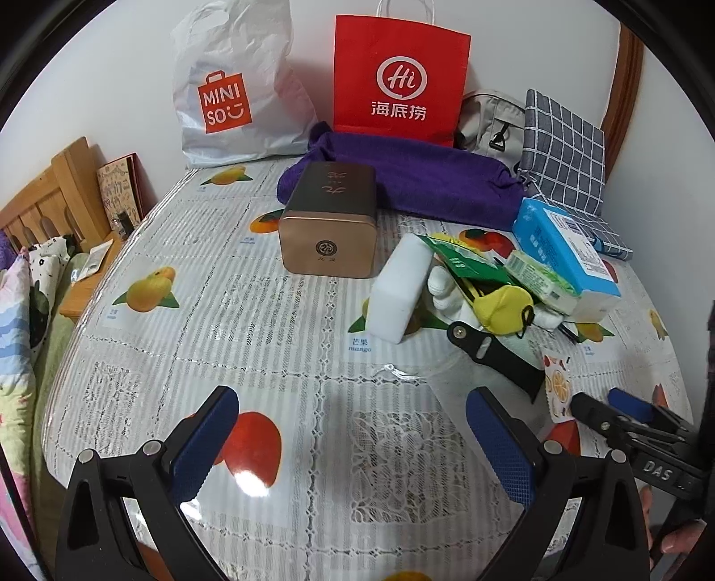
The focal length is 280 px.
3D distance between the gold tin box at (329, 224) and the point at (271, 392) = 13.3 centimetres
3D distance between the point at (491, 471) and the point at (373, 246) = 19.7 centimetres
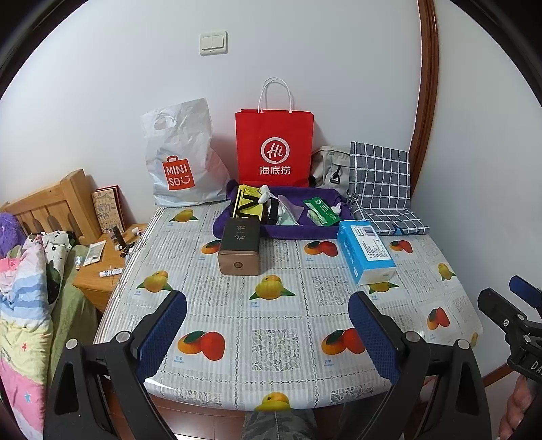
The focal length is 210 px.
3D distance between the table at (237, 304) and the point at (169, 379) = 19.0 centimetres
3D distance between the tray at (280, 230) and the tissue pack at (366, 250) = 20.5 centimetres
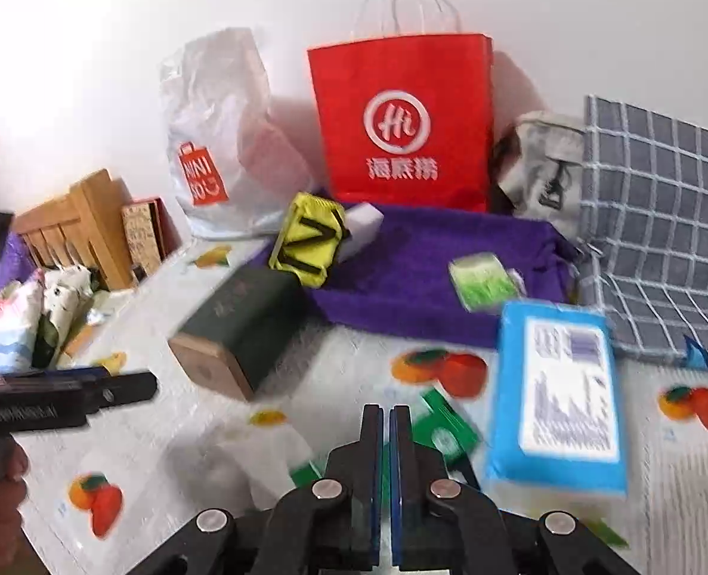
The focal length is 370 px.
3D distance between the green pack at (446, 432) and the white glove at (253, 459) = 13.7 centimetres
3D distance between the point at (571, 441) and the point at (515, 49) = 51.4 centimetres
